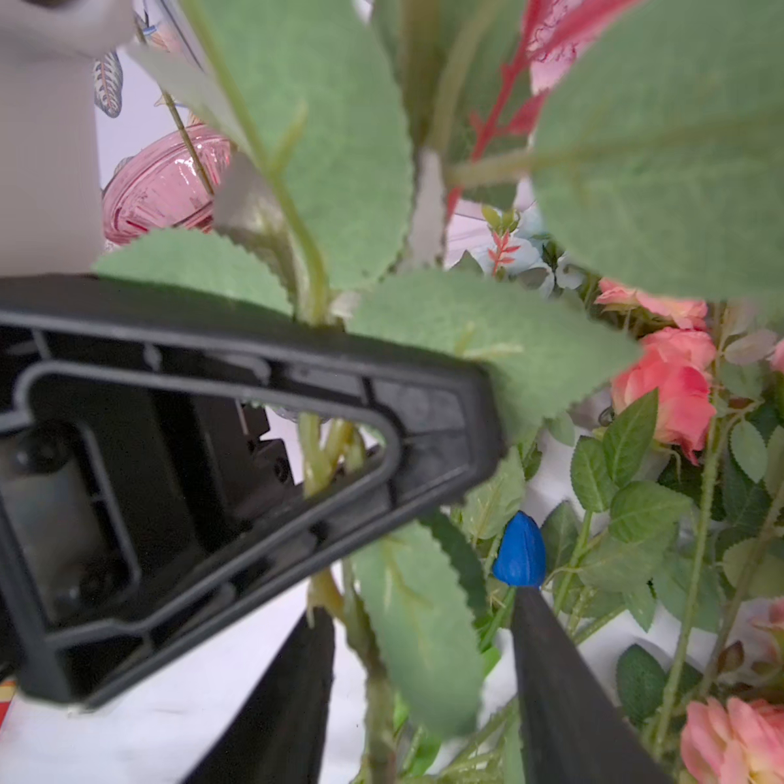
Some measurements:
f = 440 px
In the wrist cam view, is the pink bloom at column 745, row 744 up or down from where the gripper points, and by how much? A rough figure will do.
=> down: 13 cm
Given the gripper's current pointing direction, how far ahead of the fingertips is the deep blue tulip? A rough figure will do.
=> 13 cm
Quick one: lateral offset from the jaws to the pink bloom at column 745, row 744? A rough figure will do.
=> right: 14 cm
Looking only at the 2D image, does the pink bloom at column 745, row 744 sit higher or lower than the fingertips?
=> lower
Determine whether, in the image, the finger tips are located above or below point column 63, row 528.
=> below
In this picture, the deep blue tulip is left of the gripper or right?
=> right
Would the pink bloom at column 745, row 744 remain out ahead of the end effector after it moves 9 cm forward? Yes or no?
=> no
